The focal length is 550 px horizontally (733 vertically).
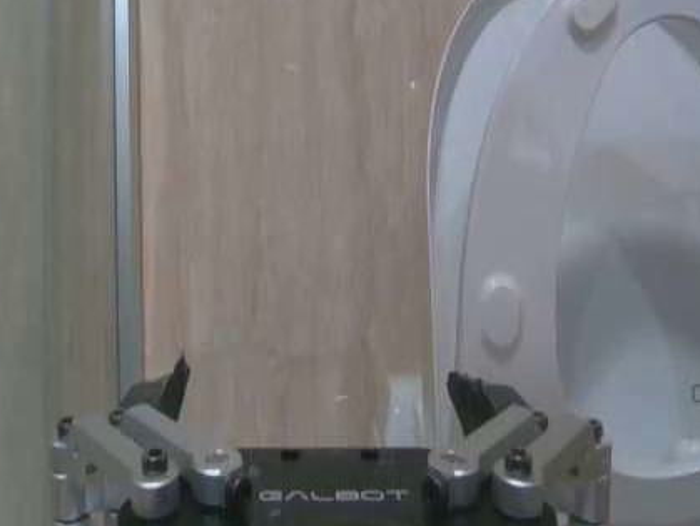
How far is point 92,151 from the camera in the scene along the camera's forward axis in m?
0.71

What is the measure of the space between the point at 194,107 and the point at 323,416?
41.0 cm

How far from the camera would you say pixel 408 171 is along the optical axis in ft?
2.84

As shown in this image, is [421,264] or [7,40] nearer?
[7,40]

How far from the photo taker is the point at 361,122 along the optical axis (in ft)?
2.83

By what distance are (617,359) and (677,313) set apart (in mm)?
68

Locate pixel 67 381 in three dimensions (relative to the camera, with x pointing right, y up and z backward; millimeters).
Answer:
(-344, -108, -636)

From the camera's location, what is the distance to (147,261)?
2.658 feet

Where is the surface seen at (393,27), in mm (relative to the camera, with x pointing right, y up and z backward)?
(65, 284, -868)

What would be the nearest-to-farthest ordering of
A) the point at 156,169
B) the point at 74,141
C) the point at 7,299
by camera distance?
the point at 7,299, the point at 74,141, the point at 156,169

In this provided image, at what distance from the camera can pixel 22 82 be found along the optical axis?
1.667ft

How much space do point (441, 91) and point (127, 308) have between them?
0.49m

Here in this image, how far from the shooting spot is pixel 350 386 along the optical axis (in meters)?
0.84

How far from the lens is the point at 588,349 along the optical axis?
57.4 centimetres

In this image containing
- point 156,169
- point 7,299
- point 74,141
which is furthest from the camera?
point 156,169

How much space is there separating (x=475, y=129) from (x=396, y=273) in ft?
1.07

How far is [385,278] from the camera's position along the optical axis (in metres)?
0.86

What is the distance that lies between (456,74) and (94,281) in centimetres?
49.9

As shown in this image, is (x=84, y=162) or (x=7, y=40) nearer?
(x=7, y=40)

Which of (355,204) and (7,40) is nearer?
(7,40)

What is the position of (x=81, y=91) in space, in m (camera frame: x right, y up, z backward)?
(-0.353, 0.168, -0.671)

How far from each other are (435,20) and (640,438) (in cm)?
53.9

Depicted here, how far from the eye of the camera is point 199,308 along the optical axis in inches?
32.24
